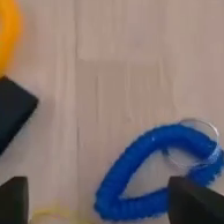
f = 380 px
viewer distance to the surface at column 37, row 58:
18.1 cm
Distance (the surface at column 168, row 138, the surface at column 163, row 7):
6.8 cm
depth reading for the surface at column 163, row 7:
19.6 cm
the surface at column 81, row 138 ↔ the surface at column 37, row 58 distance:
4.4 cm
